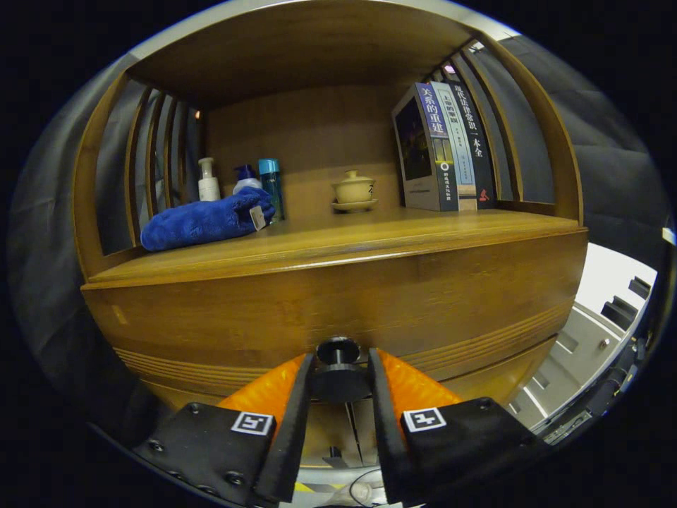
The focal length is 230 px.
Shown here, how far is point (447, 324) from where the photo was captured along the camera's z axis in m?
0.148

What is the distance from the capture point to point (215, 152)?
444 mm

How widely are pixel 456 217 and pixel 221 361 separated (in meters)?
0.271

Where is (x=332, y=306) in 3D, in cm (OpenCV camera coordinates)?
(-0.4, 3.7, 13.9)

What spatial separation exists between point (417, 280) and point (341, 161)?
41.0 centimetres

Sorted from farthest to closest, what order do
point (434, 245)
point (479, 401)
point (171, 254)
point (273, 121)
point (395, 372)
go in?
point (273, 121), point (171, 254), point (434, 245), point (395, 372), point (479, 401)

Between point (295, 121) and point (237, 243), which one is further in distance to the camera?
point (295, 121)

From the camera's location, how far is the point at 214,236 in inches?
9.89

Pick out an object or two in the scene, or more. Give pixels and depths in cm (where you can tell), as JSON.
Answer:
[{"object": "tabletop", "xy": [376, 236]}, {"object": "blue towel", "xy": [203, 220], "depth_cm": 24.3}]

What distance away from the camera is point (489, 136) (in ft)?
0.853

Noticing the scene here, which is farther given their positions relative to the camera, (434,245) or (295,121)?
(295,121)

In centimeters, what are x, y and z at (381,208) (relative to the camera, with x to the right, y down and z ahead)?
(9.1, -11.2, 47.9)

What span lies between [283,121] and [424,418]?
588 mm

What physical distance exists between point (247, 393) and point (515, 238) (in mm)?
209

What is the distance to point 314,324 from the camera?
0.140m

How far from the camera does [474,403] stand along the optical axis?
59 mm

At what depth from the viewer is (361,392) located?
113 mm

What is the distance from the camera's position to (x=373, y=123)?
44.6 cm
